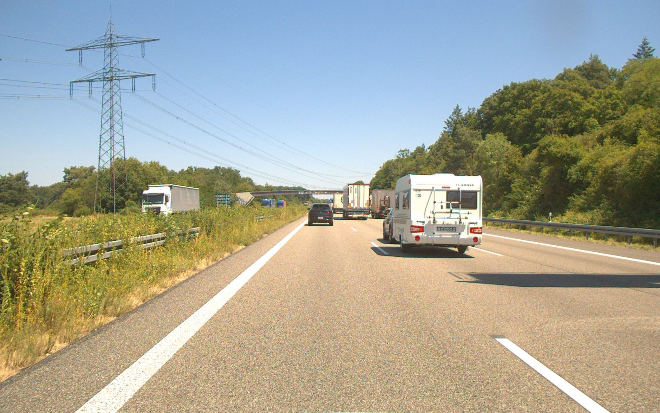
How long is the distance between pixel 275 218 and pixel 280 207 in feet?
53.3

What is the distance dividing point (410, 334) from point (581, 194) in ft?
119

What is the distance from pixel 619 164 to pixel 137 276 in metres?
33.9

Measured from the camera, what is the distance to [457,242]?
16325mm

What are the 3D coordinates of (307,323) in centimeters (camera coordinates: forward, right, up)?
(742, -30, -146)

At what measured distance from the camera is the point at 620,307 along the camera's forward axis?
8859 millimetres

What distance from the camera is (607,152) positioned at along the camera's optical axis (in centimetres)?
3915

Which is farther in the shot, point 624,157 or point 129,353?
point 624,157

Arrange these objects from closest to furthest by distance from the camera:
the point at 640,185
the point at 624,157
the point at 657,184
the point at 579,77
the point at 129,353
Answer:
the point at 129,353 < the point at 657,184 < the point at 640,185 < the point at 624,157 < the point at 579,77

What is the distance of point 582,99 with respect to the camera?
197 ft

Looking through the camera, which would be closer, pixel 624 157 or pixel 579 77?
pixel 624 157

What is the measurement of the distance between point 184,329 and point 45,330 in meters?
1.57

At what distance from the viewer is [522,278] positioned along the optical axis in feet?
40.5

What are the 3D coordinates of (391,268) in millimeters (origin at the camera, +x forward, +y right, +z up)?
(14267, 1559, -1479)

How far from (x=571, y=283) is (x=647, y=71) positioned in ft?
153

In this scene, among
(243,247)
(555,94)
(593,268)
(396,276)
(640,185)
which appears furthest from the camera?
(555,94)

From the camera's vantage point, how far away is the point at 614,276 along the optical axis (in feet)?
42.4

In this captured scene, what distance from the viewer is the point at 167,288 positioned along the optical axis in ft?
34.4

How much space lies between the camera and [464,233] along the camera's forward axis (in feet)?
53.5

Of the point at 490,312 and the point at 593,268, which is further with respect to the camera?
the point at 593,268

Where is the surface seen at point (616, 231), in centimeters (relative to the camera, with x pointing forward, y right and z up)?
(2568, 1301, -109)

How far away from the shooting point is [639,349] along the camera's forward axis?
20.4ft

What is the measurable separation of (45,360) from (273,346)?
227cm
